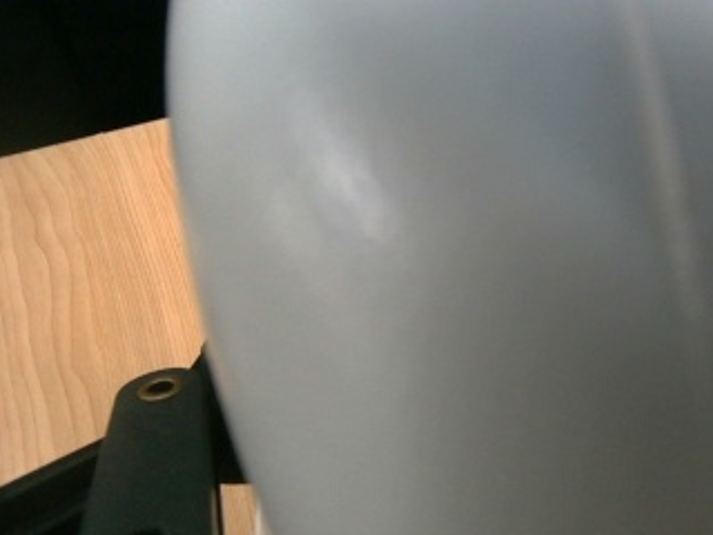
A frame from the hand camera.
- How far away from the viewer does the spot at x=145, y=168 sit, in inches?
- 17.8 inches
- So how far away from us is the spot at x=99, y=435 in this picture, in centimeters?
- 29.3 centimeters
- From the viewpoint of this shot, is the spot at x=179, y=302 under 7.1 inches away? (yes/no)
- No
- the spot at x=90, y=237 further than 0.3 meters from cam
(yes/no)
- Yes
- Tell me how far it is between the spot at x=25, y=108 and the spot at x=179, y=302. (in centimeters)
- 103.5 centimeters
